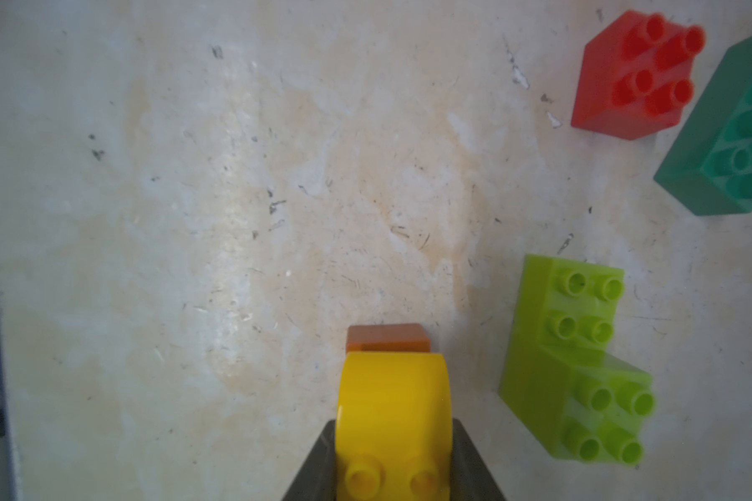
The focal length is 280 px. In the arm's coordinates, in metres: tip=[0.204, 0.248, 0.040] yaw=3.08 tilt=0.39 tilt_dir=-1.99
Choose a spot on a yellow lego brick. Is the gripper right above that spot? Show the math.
Yellow lego brick: pixel (394, 404)
Spot straight below the gripper: (397, 426)
Error right in the picture ≈ -0.004 m
Error up in the picture ≈ 0.019 m
Picture right, in the arm's axes = (cos(yaw), sin(yaw)) = (cos(3.08), sin(3.08)) = (-0.998, 0.062)
Picture up, in the arm's axes = (-sin(yaw), cos(yaw)) = (-0.062, -0.998)
Move = error right × picture right + error up × picture up = -0.004 × (-0.998, 0.062) + 0.019 × (-0.062, -0.998) = (0.003, -0.019) m
Goal = tip + move = (0.204, 0.248) + (0.003, -0.019) = (0.207, 0.229) m
Distance to move = √(0.003² + (-0.019)²) = 0.019 m
Lined up (within 0.02 m)? 0.019 < 0.02, so yes
